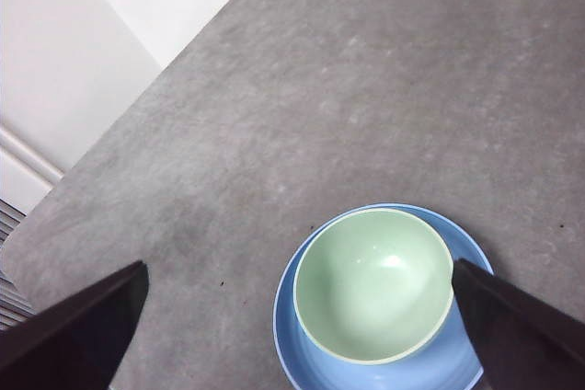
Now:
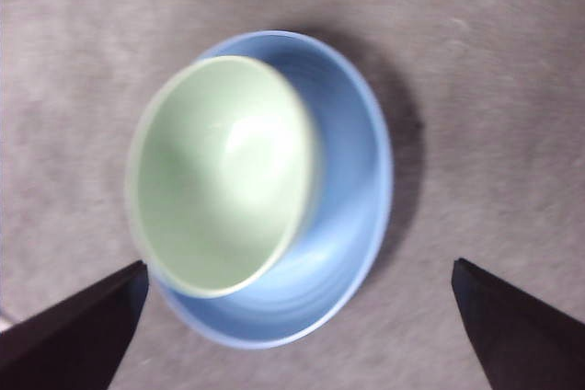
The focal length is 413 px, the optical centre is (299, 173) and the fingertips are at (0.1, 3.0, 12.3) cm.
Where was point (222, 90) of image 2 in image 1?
[377, 231]
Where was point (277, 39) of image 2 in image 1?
[422, 212]
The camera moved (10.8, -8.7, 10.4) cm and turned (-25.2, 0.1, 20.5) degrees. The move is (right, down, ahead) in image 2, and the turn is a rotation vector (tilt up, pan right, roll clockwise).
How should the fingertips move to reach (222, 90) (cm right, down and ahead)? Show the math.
Match in image 1: (377, 231)
Lens distortion: small
Corrected for the turn = (377, 231) rotated by (25.2, -0.1, -20.5) degrees = (363, 16)
Shift in x = 363 - 222 = 141 px
Pixels from centre = 363 - 299 = 64 px
Depth = (focal length × move right - pixels from centre × move ahead) / shift = (413 × 10.8 - 64 × 10.4) / 141 = (4460.4 - 665.6) / 141 = 3794.8 / 141 = 26.9 cm
Right of the camera = (x - centre x) × depth / focal length = (222 - 299) × 26.9 / 413 = -5.0 cm
Down from the camera = (y - centre y) × depth / focal length = (90 - 173) × 26.9 / 413 = -5.4 cm
Offset = (right, down, depth) - fingertips = (-5.0, -5.4, 26.9) - (0.1, 3.0, 12.3) = (-5.1, -8.4, 14.6) cm
Between the fingers? no
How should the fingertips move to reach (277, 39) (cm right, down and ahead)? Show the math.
Match in image 1: (422, 212)
Lens distortion: small
Corrected for the turn = (422, 212) rotated by (25.2, -0.1, -20.5) degrees = (403, -23)
Shift in x = 403 - 277 = 126 px
Pixels from centre = 403 - 299 = 104 px
Depth = (focal length × move right - pixels from centre × move ahead) / shift = (413 × 10.8 - 104 × 10.4) / 126 = (4460.4 - 1081.6) / 126 = 3378.8 / 126 = 26.8 cm
Right of the camera = (x - centre x) × depth / focal length = (277 - 299) × 26.8 / 413 = -1.4 cm
Down from the camera = (y - centre y) × depth / focal length = (39 - 173) × 26.8 / 413 = -8.7 cm
Offset = (right, down, depth) - fingertips = (-1.4, -8.7, 26.8) - (0.1, 3.0, 12.3) = (-1.5, -11.7, 14.5) cm
Between the fingers? no
